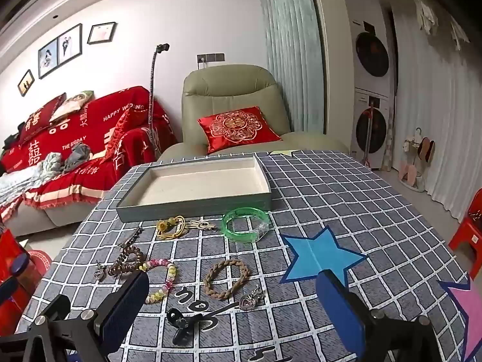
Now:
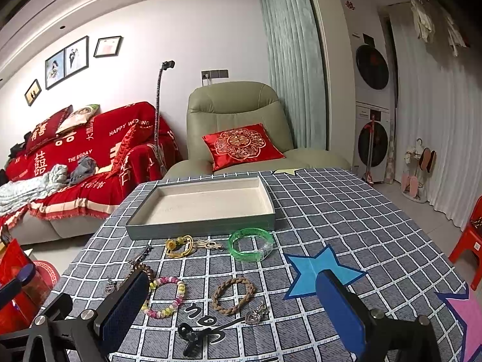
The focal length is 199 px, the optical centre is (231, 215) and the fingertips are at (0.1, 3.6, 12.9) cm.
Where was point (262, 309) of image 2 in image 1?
[257, 293]
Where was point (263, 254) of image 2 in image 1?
[259, 235]
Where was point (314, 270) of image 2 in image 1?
[312, 252]
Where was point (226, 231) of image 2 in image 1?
[219, 211]
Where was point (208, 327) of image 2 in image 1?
[199, 312]
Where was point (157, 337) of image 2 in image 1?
[146, 324]
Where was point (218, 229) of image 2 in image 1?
[211, 209]
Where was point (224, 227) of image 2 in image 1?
[218, 207]
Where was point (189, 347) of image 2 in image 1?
[179, 334]
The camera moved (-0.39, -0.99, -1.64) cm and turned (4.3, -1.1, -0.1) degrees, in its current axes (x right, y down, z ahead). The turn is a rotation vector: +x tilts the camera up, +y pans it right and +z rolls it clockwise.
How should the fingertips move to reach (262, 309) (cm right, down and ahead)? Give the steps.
Match in image 1: (257, 293)
Lens distortion: small
Corrected for the turn = (257, 293) rotated by (-4.3, 1.1, 0.1) degrees = (262, 311)
Parallax in y = 311 - 309 = 2 px, too small to triangulate
Estimated depth ≈ 21.9 cm
Right of the camera ≈ 3.7 cm
Down from the camera ≈ 11.3 cm
Offset = (right, down, depth) - fingertips = (3.7, 11.3, 21.9) - (0.1, 3.6, 12.9) = (3.6, 7.7, 9.0) cm
Is that point where the fingertips would close? no
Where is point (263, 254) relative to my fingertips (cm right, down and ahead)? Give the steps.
Match in image 1: (259, 235)
Lens distortion: small
Corrected for the turn = (259, 235) rotated by (-4.3, 1.1, 0.1) degrees = (263, 250)
Parallax in y = 250 - 254 = -4 px, too small to triangulate
Estimated depth ≈ 29.4 cm
Right of the camera ≈ 4.9 cm
Down from the camera ≈ 6.0 cm
Offset = (right, down, depth) - fingertips = (4.9, 6.0, 29.4) - (0.1, 3.6, 12.9) = (4.8, 2.4, 16.5) cm
Is that point where the fingertips would close? no
